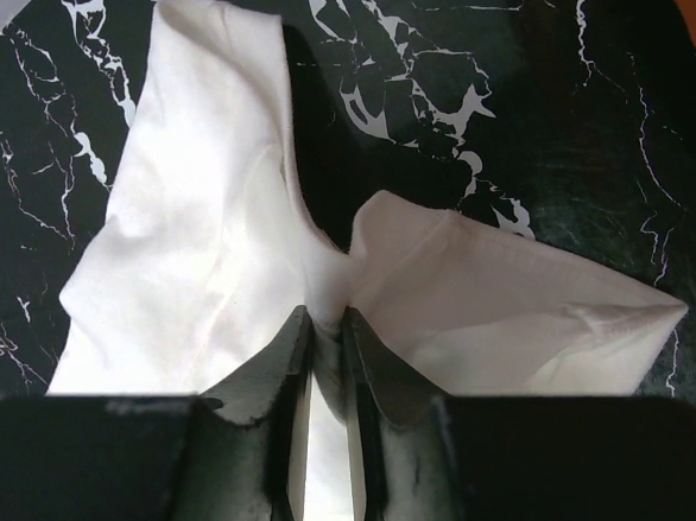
<question>Euclidean distance, fingertips → the white cloth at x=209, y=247 (centimetres)? A rough figure will do. Reply in plain English.</question>
<answer>The white cloth sits 7 centimetres from the gripper's fingertips.</answer>
